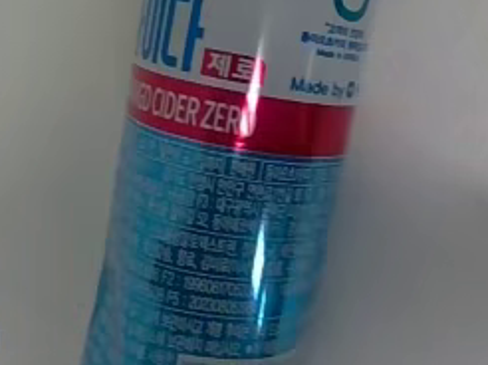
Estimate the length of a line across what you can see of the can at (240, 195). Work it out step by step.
True span ~ 4.7 cm
Opposite edges: (118, 172), (330, 212)
Span in the image = sqrt((330 - 118)**2 + (212 - 172)**2) = 216 px
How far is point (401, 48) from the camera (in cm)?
17.9
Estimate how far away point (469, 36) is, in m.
0.17
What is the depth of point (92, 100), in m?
0.20
